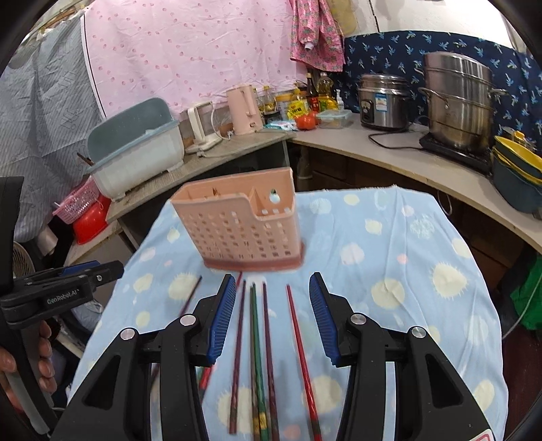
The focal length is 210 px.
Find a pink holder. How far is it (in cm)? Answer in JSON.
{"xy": [241, 222], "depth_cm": 28.9}
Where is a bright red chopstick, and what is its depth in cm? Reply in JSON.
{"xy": [311, 403], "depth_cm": 17.0}
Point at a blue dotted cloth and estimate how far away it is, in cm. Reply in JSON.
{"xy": [384, 248], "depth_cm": 31.7}
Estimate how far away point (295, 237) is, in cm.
30.8
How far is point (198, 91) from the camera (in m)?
0.837
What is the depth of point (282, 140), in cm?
79.9
